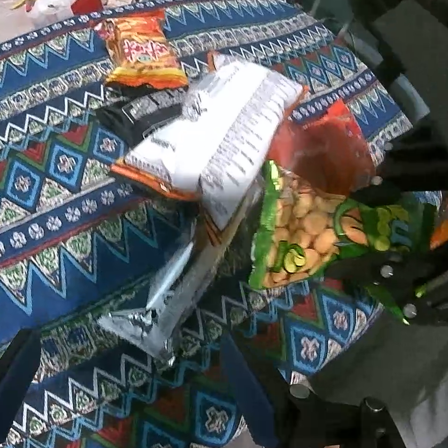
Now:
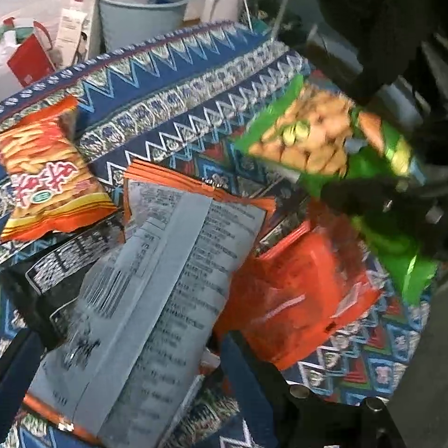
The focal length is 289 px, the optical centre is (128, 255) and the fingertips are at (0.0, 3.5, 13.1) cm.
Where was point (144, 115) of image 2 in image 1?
[208, 40]
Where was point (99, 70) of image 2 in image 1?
[175, 6]
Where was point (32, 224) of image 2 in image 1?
[132, 76]
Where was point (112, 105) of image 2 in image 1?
[185, 29]
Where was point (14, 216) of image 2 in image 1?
[122, 67]
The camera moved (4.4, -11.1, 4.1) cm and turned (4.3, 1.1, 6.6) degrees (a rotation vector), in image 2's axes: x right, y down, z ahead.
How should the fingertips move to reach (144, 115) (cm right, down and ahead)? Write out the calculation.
Match in image 1: (208, 40)
Lens distortion: too large to triangulate
Depth: about 22.8 cm
Right of the camera: about 1.4 cm
Down from the camera: about -12.1 cm
From the fingertips = (right, down, depth) - fingertips = (1.4, -12.1, 22.8) - (0.0, 3.5, 13.1) = (1.4, -15.6, 9.7) cm
Between the fingers? no
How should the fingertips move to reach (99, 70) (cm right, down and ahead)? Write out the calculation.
Match in image 1: (175, 6)
Lens distortion: too large to triangulate
Depth: about 22.4 cm
Right of the camera: about -2.7 cm
Down from the camera: about -17.0 cm
From the fingertips = (right, down, depth) - fingertips = (-2.7, -17.0, 22.4) - (0.0, 3.5, 13.1) = (-2.7, -20.5, 9.3) cm
Between the fingers? no
